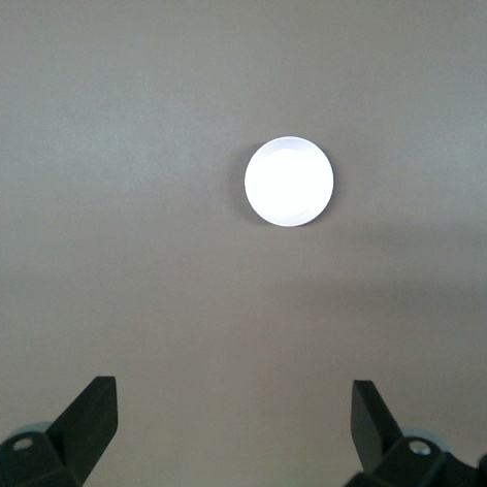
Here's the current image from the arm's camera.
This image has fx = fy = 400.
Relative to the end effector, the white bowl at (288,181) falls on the right.
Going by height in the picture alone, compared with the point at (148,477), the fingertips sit higher.
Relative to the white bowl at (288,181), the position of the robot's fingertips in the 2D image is lower.
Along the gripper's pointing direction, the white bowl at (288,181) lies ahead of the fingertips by 41 cm.
